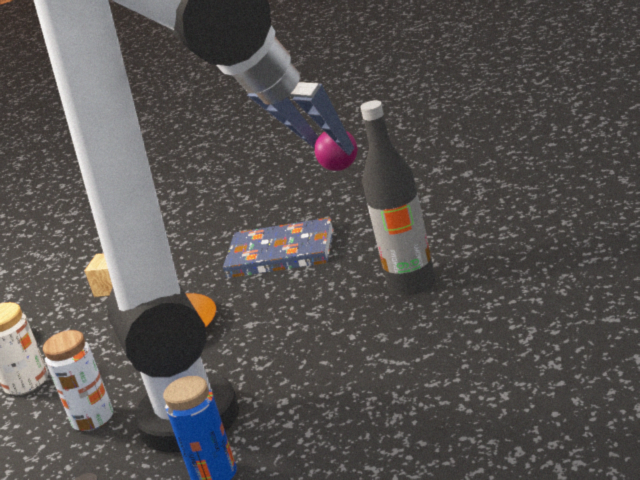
Prompt: Which of the surface at (425, 196) and the ball at (333, 153) is the camera farther from?
Response: The surface at (425, 196)

Prompt: Depth reading at the jar at (77, 380)?
Response: About 1.72m

Prompt: how far away is the surface at (170, 435) from the camera in this shot
Response: About 1.65m

Prompt: what depth is the surface at (554, 309) at
Response: About 1.76m

Prompt: depth of the bottle at (395, 210)
Response: About 1.82m

Prompt: How far away from the viewer does the book at (279, 248) sit?
Response: About 2.07m

Prompt: The bottle at (395, 210) to the jar at (77, 380), how far?
Response: About 0.52m

Prompt: The surface at (156, 181) and the surface at (147, 373): which of them is farther from the lens?
Response: The surface at (156, 181)

